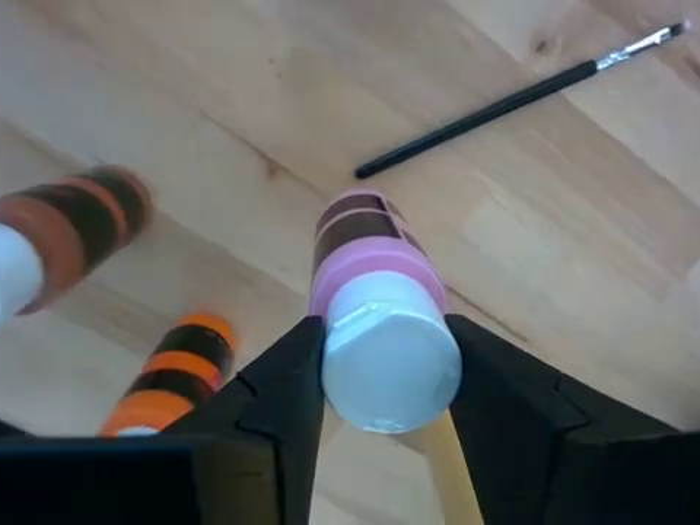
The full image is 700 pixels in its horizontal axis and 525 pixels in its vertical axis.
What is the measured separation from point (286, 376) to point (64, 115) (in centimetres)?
17.4

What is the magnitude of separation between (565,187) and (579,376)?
99mm

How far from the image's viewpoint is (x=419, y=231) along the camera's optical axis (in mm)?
211

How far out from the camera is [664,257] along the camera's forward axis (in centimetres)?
22.0

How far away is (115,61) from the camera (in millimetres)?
183

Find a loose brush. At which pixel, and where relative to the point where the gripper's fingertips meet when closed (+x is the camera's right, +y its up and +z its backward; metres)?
(525, 95), offset (0.061, 0.086, -0.083)

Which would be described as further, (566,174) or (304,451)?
(566,174)

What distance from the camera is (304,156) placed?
0.650ft

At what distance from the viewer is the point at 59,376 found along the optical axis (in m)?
0.228

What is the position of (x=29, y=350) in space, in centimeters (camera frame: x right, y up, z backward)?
(-15.2, -4.2, -22.3)

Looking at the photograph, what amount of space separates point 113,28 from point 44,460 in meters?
0.192

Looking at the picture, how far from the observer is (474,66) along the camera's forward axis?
189 mm

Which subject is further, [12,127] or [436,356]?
[12,127]

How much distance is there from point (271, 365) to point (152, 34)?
0.160 meters

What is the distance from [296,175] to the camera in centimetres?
20.1

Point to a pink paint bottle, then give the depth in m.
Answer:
(359, 239), 0.127 m

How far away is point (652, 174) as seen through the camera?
206 millimetres

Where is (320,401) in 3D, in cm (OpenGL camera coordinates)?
(-0.6, -2.7, -9.1)

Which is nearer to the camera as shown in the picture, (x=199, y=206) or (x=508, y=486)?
(x=508, y=486)
